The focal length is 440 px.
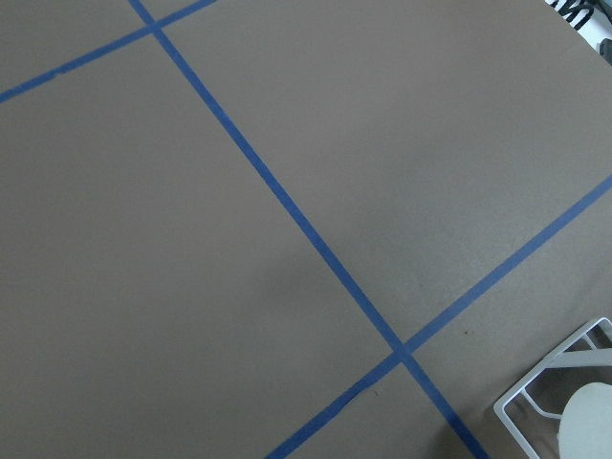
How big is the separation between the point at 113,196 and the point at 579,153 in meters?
0.46

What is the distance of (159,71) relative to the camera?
0.43 metres

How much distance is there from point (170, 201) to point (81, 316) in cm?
11.7

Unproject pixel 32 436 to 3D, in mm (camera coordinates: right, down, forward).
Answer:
(-200, 152, 321)

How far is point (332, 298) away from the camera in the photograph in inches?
14.85

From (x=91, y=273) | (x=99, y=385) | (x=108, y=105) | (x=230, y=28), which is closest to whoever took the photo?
(x=99, y=385)

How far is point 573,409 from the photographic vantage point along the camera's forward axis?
281 mm

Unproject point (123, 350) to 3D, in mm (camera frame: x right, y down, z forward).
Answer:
(-144, 96, 346)

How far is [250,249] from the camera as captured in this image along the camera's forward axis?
38.3cm

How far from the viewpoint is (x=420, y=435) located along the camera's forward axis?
350 mm

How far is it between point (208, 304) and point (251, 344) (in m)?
0.05

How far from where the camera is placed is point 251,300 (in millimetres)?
369

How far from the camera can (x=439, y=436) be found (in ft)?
1.15

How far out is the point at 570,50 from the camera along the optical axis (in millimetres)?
495

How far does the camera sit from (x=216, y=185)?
39.8 cm

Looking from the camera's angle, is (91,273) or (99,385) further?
(91,273)

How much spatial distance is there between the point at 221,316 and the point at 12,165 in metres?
0.23

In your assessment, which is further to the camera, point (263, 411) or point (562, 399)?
point (562, 399)

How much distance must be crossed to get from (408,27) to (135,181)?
328mm

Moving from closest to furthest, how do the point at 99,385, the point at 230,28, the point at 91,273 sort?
the point at 99,385
the point at 91,273
the point at 230,28

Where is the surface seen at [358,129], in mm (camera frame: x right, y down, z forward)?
(50, -96, 432)

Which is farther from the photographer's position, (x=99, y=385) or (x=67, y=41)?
(x=67, y=41)

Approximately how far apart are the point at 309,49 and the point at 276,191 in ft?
0.54
